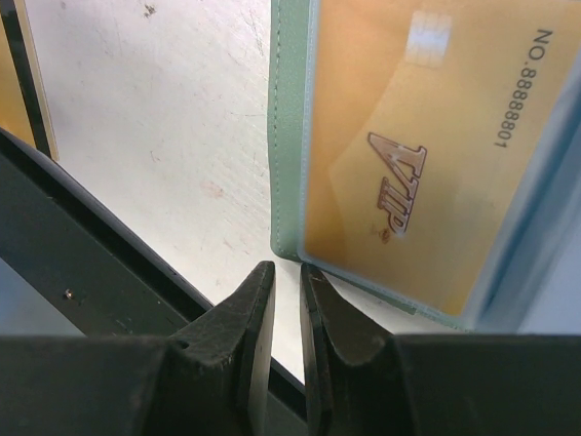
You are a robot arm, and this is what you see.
Would you say the spot at pixel (233, 44) lies more than 30 cm from where the camera is? (Y/N)
N
Please report the distance between the lens and the spot at pixel (373, 211). I need it in centimeters.
11.8
What is the distance between the camera and the spot at pixel (462, 156), in centimeters?
9.6
What's the length of the vector from the spot at pixel (119, 417) to the spot at pixel (492, 240), in centimeters?
9.9
Give me the range from the camera to the spot at pixel (119, 417). I need it in centimeters.
3.0
What's the depth of the spot at pixel (492, 240) in this frame, in centimeters?
10.4
Could you tell me how far apart the spot at pixel (339, 3) and the spot at pixel (373, 211) really are, in centimeters?
5.5
